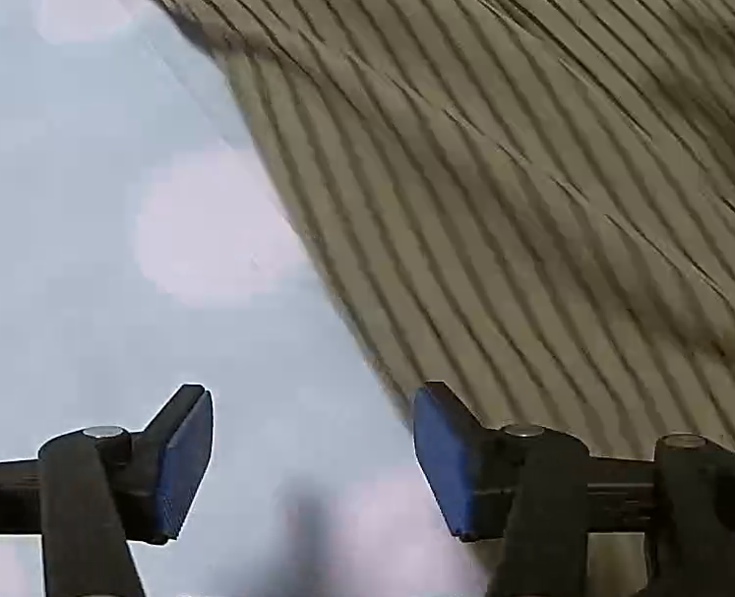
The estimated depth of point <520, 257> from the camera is 0.249 m.
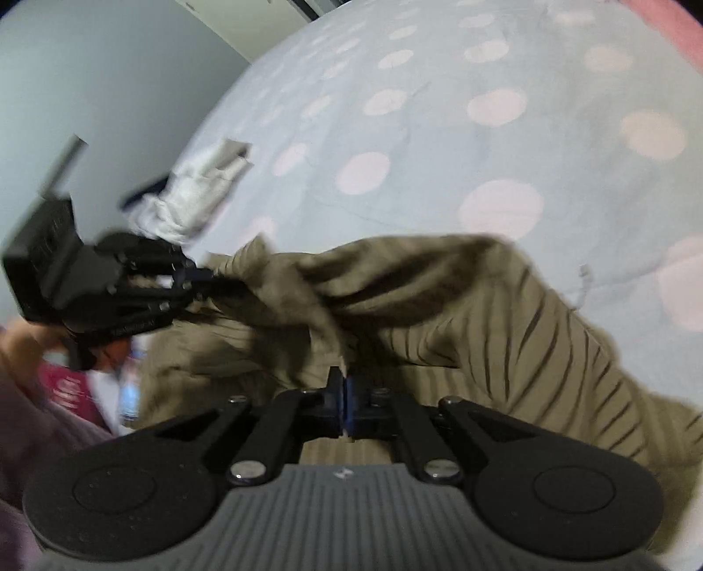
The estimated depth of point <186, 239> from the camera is 0.590 m.
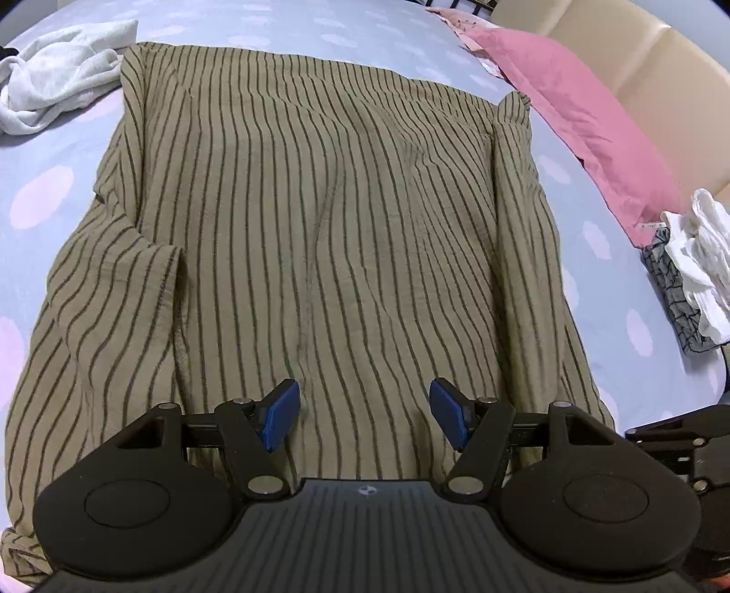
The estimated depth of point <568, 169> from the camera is 0.506 m.
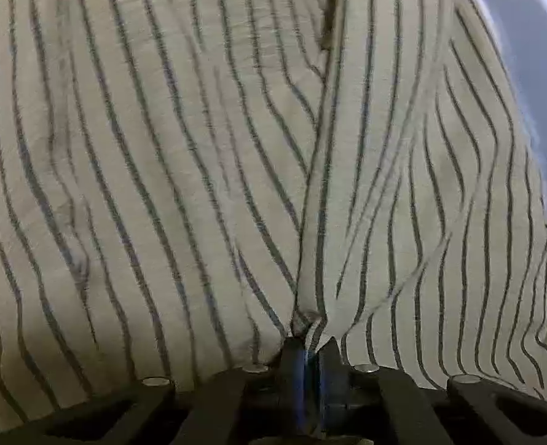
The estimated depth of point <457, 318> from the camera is 0.187 m.
